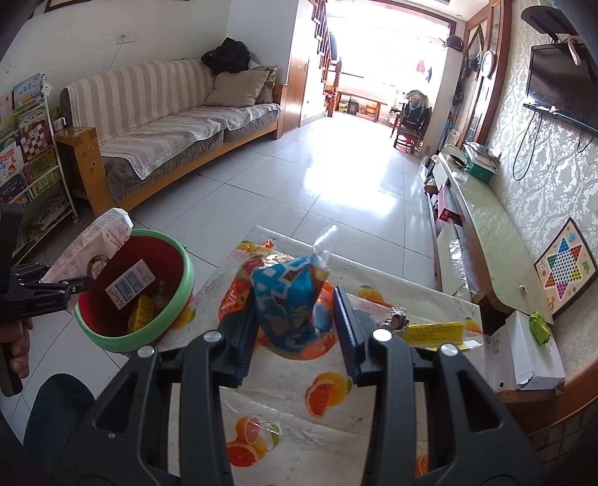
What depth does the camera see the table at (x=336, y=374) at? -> about 27.3 cm
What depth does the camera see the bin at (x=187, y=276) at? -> about 32.0 cm
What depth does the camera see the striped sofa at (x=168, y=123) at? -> about 123.0 cm
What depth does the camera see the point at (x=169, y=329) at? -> about 28.0 cm
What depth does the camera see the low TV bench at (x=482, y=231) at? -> about 71.7 cm
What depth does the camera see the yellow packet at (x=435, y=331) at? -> about 28.3 cm
